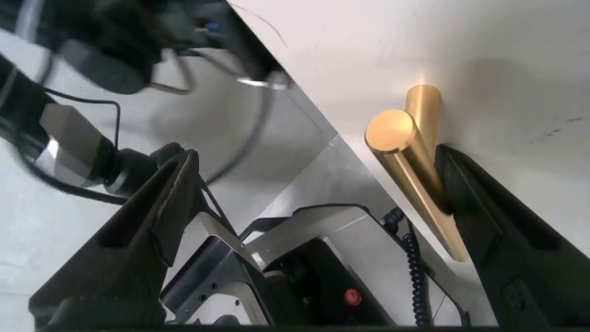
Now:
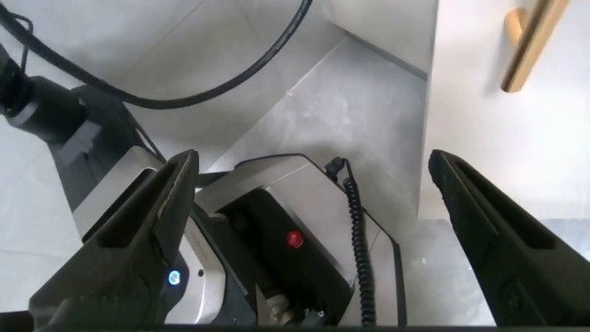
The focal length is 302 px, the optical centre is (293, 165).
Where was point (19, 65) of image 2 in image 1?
[113, 142]
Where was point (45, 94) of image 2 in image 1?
[132, 164]
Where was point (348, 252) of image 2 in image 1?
[409, 319]
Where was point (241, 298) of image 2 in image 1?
out of view
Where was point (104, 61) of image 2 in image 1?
[178, 126]
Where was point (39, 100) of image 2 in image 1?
[127, 170]
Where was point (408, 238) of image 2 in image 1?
[483, 308]
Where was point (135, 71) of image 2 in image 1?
[204, 131]
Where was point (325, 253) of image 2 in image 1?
[384, 314]
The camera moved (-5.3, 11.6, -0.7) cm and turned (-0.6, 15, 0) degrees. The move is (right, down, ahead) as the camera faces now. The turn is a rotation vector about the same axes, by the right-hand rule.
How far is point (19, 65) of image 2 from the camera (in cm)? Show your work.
Match in image 1: (113, 142)
Lens distortion: small
Corrected for the turn = (113, 142) rotated by (0.6, -15, 0) degrees = (-18, 133)
Parallax in y = 133 − 65 = 68 px
Pixels from centre = 133 − 165 = -32 px
Depth = (focal length × move down − pixels from centre × move ahead) ÷ parallax = (302 × 11.6 − (-32) × (-0.7)) ÷ 68 = (3503.2 − 22.4) ÷ 68 = 3480.8 ÷ 68 = 51.2 cm
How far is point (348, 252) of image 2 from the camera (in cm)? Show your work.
Match in image 1: (409, 319)
Lens distortion: small
Corrected for the turn = (409, 319) rotated by (0.6, -15, 0) degrees = (324, 306)
Parallax in y = 306 − 252 = 54 px
Pixels from centre = 306 − 165 = 141 px
Depth = (focal length × move down − pixels from centre × move ahead) ÷ parallax = (302 × 11.6 − 141 × (-0.7)) ÷ 54 = (3503.2 − (-98.7)) ÷ 54 = 3601.9 ÷ 54 = 66.7 cm
